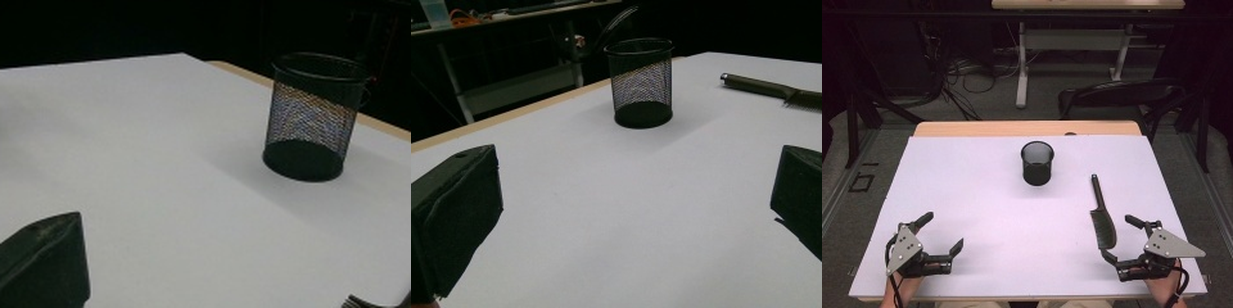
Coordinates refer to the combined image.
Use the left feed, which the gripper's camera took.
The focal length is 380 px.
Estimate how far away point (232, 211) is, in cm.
30.7
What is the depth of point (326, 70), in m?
0.358
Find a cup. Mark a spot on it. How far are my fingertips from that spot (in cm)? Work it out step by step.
Where the fingertips would meet: at (268, 224), depth: about 11.2 cm
Cup: at (314, 117), depth: about 32.6 cm
Ahead = object depth - fingertip depth = 32.6 - 11.2 = 21.4 cm
Right of the fingertips: about 5.7 cm
Down from the fingertips: about -8.0 cm
Distance = sqrt(ahead^2 + right^2 + down^2) = sqrt(21.4^2 + 5.7^2 + (-8.0)^2) = 23.5 cm
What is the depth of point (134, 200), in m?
0.306
